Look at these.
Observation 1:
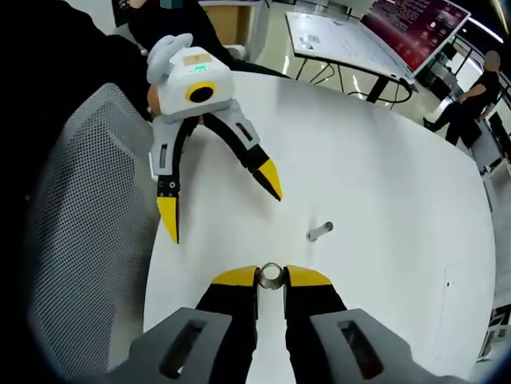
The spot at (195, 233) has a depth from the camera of 24.0 cm.
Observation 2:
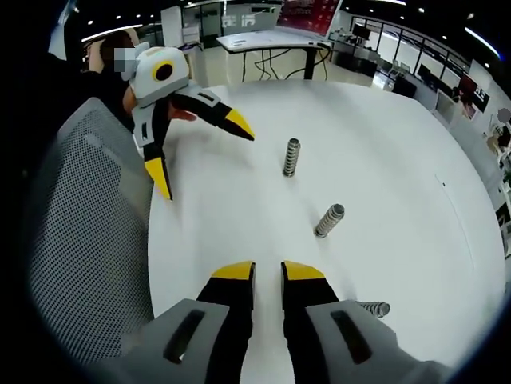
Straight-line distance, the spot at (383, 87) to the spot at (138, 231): 506.8 cm.
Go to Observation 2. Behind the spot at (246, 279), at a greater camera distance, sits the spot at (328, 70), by 281.5 cm.
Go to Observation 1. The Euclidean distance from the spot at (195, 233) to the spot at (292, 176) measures 16.7 cm.
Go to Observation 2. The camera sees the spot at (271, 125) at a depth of 30.2 cm.
